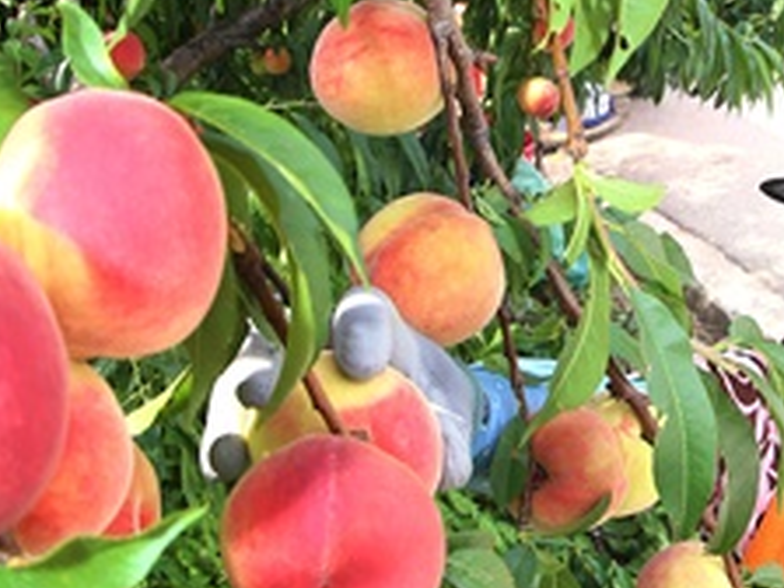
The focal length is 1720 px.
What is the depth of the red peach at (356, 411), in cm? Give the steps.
Edge pixels: (253, 427), (444, 461)
Real size: about 8.8 cm
Apparent size = sqrt((444 - 253)^2 + (461 - 427)^2) = 194 px
Depth = focal length * real size / apparent size = 1720 * 8.8 / 194 = 78.0 cm
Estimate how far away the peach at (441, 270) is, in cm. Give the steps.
Edge pixels: (381, 208), (492, 321)
Real size: about 8.2 cm
Apparent size = sqrt((492 - 381)^2 + (321 - 208)^2) = 158 px
Depth = focal length * real size / apparent size = 1720 * 8.2 / 158 = 89.3 cm
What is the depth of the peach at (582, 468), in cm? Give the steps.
Edge pixels: (576, 408), (575, 527)
Real size: about 6.9 cm
Apparent size = sqrt((576 - 575)^2 + (527 - 408)^2) = 119 px
Depth = focal length * real size / apparent size = 1720 * 6.9 / 119 = 99.7 cm
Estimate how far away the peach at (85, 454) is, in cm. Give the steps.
Edge pixels: (95, 369), (29, 557)
Real size: about 6.1 cm
Apparent size = sqrt((95 - 29)^2 + (557 - 369)^2) = 199 px
Depth = focal length * real size / apparent size = 1720 * 6.1 / 199 = 52.7 cm
